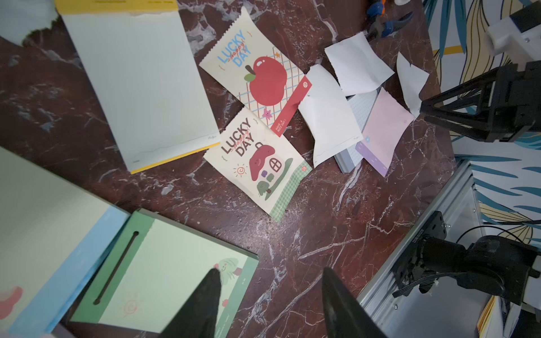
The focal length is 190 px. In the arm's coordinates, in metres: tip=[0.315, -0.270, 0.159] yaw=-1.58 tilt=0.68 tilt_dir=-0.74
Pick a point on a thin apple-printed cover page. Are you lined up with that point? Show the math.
Thin apple-printed cover page: pixel (248, 66)
Where the gripper would land if lowered straight down: (212, 216)
Error right in the picture ≈ 0.041 m
Error up in the picture ≈ 0.170 m
Picture right, in the arm's axes = (cos(yaw), sin(yaw)) = (cos(-1.58), sin(-1.58)) = (-0.009, -1.000)
Picture up, in the arm's axes = (-sin(yaw), cos(yaw)) = (1.000, -0.009)
Move = error right × picture right + error up × picture up = 0.041 × (-0.009, -1.000) + 0.170 × (1.000, -0.009) = (0.170, -0.043) m
Goal = tip + move = (0.315, -0.270) + (0.170, -0.043) = (0.485, -0.313) m
Length of the move = √(0.170² + (-0.043)²) = 0.175 m
Lined up (within 0.02 m)? 0.175 ≥ 0.02, so no
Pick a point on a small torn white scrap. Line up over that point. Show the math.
Small torn white scrap: pixel (361, 71)
Where the gripper would land if lowered straight down: (212, 216)
Error right in the picture ≈ 0.224 m
Error up in the picture ≈ 0.197 m
Picture right, in the arm's axes = (cos(yaw), sin(yaw)) = (cos(-1.58), sin(-1.58)) = (-0.009, -1.000)
Picture up, in the arm's axes = (-sin(yaw), cos(yaw)) = (1.000, -0.009)
Move = error right × picture right + error up × picture up = 0.224 × (-0.009, -1.000) + 0.197 × (1.000, -0.009) = (0.195, -0.226) m
Goal = tip + move = (0.315, -0.270) + (0.195, -0.226) = (0.510, -0.496) m
Length of the move = √(0.195² + (-0.226)²) = 0.298 m
Lined up before the move (within 0.02 m)? 0.298 ≥ 0.02, so no
